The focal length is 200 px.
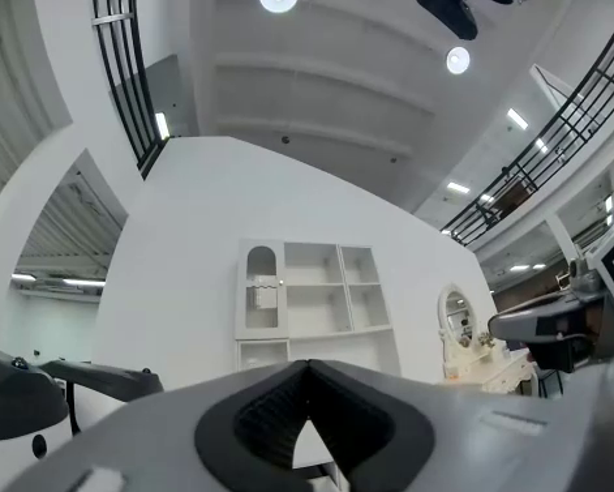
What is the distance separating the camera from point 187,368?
979 mm

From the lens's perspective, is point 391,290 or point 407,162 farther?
point 407,162

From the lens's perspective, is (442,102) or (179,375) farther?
(442,102)

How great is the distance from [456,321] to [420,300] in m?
0.508

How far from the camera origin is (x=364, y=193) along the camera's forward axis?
2268 mm

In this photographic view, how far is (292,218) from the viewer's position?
5.890 feet

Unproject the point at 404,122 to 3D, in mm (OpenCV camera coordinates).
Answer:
(2422, -3168, 4283)

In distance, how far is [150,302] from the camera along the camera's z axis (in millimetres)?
1140

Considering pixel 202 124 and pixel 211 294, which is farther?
pixel 202 124

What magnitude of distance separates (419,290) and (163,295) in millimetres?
2144

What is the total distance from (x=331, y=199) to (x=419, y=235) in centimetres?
110.4

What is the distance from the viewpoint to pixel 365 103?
4.037 metres

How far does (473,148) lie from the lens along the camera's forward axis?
160.58 inches

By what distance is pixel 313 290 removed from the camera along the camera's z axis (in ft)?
4.284

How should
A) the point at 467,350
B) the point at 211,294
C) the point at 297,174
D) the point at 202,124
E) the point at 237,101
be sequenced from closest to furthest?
the point at 211,294, the point at 467,350, the point at 297,174, the point at 202,124, the point at 237,101

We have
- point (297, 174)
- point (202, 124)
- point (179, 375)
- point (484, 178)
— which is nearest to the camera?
point (179, 375)

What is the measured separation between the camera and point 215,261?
1.407 m

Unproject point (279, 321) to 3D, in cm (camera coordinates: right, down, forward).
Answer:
(-15.5, 42.1, 103.9)

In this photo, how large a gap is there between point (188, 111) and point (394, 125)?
4.660 meters

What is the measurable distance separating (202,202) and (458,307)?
107.66 inches

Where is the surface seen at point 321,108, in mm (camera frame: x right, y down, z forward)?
(325, -3227, 4181)

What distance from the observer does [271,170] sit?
2123 mm

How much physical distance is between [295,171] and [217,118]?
3.553 meters
